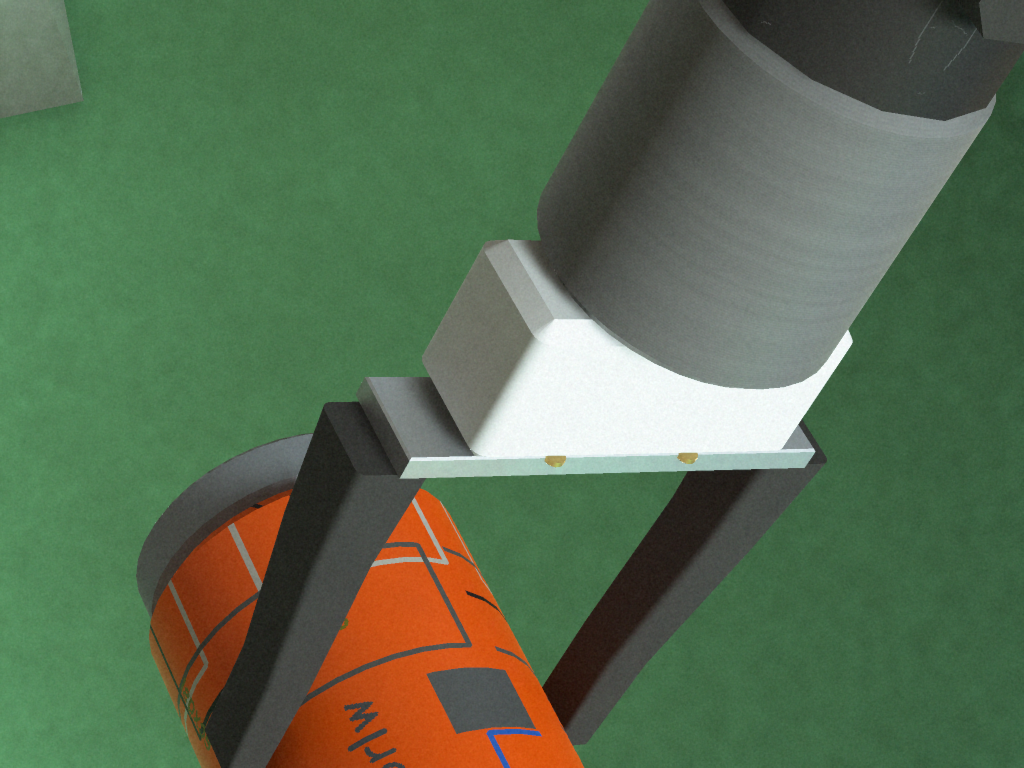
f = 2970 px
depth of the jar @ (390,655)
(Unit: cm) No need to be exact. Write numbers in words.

sixty-five centimetres

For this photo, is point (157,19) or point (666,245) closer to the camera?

point (666,245)

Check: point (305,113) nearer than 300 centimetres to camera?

yep

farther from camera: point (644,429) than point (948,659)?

nope

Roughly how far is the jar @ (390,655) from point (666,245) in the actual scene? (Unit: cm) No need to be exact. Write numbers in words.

fourteen centimetres

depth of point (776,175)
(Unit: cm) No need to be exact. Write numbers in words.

fifty-four centimetres

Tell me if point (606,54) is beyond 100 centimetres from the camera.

yep

